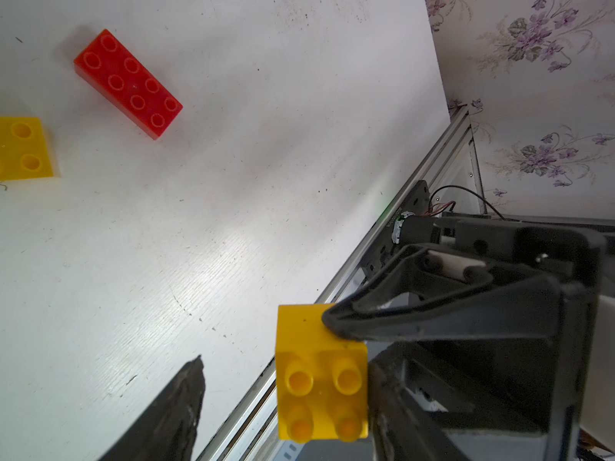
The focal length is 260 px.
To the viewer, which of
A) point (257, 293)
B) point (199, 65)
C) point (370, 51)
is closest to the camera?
point (199, 65)

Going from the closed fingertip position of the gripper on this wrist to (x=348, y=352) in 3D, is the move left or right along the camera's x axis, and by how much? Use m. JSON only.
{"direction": "right", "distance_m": 0.023}

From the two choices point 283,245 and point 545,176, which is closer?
point 283,245

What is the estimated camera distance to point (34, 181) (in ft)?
0.528

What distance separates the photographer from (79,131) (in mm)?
174

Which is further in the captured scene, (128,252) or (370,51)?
(370,51)

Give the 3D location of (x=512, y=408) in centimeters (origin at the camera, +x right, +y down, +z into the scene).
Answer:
(9.4, 7.7, 13.0)

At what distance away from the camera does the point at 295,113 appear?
29.4cm

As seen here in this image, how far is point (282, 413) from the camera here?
0.304 feet

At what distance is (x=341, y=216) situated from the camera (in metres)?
0.363

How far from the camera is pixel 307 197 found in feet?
1.053

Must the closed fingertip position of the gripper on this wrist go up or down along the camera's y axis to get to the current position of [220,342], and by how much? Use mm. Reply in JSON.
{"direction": "down", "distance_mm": 62}

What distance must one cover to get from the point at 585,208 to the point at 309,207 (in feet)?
2.038

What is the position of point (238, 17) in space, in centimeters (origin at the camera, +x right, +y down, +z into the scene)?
(-6.7, -19.1, 24.0)

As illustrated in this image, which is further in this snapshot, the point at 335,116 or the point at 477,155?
the point at 477,155

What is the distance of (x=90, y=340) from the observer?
193 millimetres

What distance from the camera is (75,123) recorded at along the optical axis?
0.172 metres

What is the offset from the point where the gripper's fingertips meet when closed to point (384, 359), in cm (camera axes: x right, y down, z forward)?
(5.3, 2.1, 6.1)

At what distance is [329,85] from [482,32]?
364 mm

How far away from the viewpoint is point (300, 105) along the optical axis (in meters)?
0.298

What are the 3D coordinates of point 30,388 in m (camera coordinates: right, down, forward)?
(-0.203, 0.109, 0.172)

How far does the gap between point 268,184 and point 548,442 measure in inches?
10.03

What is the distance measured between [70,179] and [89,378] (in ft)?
0.488

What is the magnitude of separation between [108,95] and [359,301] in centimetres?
21.2

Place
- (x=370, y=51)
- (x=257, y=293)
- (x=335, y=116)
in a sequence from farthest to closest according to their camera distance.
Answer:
1. (x=370, y=51)
2. (x=335, y=116)
3. (x=257, y=293)

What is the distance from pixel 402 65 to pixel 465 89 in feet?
0.745

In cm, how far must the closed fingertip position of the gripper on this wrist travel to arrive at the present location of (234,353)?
21.3
